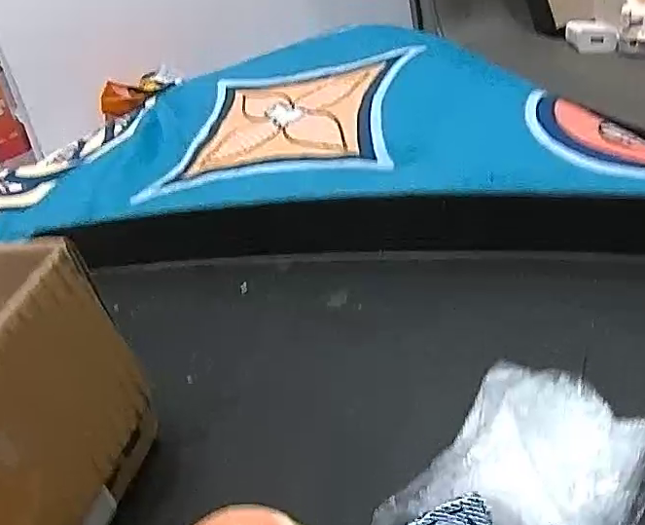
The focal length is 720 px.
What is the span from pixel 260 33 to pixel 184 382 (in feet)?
4.404

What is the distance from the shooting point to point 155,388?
12.45 inches

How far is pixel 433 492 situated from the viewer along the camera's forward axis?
0.202 metres

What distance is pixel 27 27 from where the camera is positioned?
1361 millimetres

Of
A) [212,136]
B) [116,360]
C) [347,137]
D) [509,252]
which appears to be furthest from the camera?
[212,136]

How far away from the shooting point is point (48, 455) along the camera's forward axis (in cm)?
22.1

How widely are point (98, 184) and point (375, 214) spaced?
267mm

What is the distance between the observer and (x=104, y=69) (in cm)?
145.6

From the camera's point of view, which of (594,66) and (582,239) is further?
(594,66)

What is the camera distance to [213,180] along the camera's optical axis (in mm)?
473

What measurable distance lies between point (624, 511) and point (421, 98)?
0.344m

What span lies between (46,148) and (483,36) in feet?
3.672

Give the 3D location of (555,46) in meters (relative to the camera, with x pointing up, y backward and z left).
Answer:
(0.204, -0.622, -0.201)

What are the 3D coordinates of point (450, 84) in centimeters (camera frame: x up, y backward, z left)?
(12.5, -48.8, -8.3)

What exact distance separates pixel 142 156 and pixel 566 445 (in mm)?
416

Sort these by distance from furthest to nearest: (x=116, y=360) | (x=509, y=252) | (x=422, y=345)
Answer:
(x=509, y=252)
(x=422, y=345)
(x=116, y=360)

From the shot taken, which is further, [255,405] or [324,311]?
[324,311]

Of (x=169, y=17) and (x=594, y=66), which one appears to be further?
(x=169, y=17)

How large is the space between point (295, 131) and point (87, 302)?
28.0 cm

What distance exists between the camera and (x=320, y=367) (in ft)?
0.959

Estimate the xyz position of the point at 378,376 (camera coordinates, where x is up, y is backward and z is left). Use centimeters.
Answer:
(-4.4, -27.9, -2.2)

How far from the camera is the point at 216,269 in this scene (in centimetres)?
37.5

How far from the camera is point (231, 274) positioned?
0.367m
